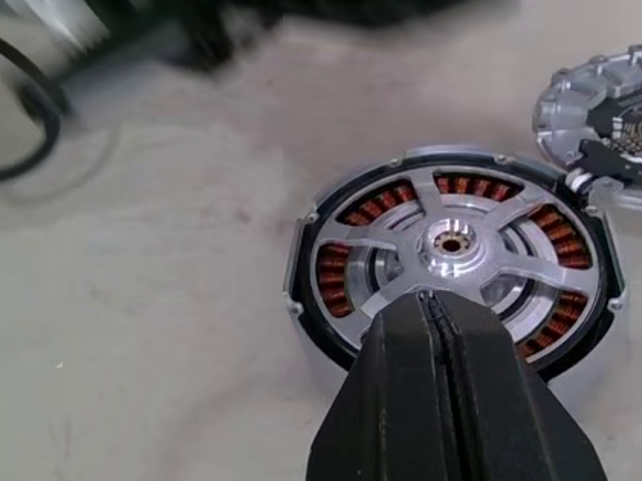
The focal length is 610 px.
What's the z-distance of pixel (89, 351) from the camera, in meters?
Looks like 0.198 m.
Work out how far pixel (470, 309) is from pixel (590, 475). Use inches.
That's roughly 1.3 in.
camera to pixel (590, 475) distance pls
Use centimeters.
About 5.9 cm.
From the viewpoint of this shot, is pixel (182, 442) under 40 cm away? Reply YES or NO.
YES.
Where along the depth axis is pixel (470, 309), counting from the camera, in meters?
Pixel (470, 309) sits about 0.087 m away.
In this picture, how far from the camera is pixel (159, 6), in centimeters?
Approximately 16.0 cm.
